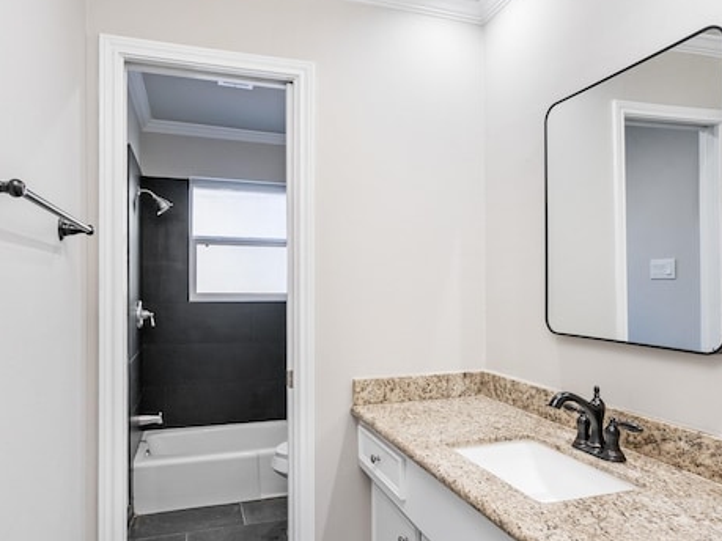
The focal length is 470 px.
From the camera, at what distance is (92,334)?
1.57 metres

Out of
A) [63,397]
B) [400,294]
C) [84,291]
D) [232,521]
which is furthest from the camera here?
[232,521]

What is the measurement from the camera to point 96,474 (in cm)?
155

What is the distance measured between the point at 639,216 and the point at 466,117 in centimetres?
93

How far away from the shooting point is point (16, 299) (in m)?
0.96

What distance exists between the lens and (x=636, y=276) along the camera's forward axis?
1.36 metres

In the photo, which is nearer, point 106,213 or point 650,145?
point 650,145

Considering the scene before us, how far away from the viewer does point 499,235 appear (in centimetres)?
198

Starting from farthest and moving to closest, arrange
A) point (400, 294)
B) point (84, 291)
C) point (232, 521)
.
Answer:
point (232, 521)
point (400, 294)
point (84, 291)

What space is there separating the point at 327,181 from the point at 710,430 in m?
1.41

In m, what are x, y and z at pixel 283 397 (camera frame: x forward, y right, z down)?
(3.57, -0.60, 0.98)

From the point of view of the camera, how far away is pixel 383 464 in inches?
63.6

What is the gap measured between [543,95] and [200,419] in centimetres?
299

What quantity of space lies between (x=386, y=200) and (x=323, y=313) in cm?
53

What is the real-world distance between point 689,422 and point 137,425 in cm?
294

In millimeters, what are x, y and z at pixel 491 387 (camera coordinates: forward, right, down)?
(1960, 544, 492)

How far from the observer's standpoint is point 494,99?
201 centimetres

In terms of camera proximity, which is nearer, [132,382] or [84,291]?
[84,291]

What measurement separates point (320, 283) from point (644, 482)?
46.4 inches

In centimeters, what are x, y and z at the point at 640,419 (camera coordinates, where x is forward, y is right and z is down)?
(131, 78, 42)

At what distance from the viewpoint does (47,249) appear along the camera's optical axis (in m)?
1.17

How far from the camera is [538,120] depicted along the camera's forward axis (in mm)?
1759

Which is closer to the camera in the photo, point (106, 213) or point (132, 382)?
point (106, 213)
